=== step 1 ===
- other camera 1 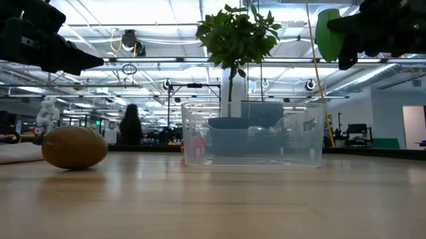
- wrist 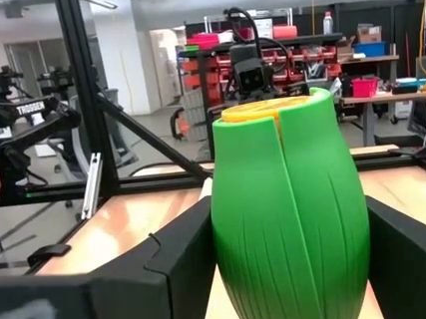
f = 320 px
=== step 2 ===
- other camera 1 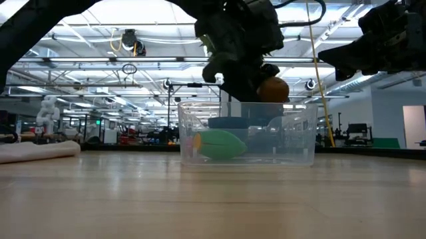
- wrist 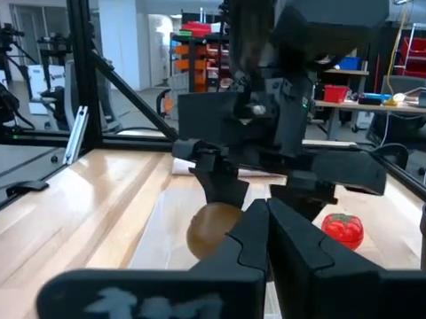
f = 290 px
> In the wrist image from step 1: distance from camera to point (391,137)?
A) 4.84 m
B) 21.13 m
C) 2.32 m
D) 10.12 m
C
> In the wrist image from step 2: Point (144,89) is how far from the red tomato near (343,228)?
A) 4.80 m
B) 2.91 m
A
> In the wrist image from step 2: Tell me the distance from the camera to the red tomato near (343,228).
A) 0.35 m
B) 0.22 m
A
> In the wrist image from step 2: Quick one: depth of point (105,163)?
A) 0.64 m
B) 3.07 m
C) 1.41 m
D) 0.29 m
A
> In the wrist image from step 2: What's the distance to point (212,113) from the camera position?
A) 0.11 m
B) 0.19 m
B
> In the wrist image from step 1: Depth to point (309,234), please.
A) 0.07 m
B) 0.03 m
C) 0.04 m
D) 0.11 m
A
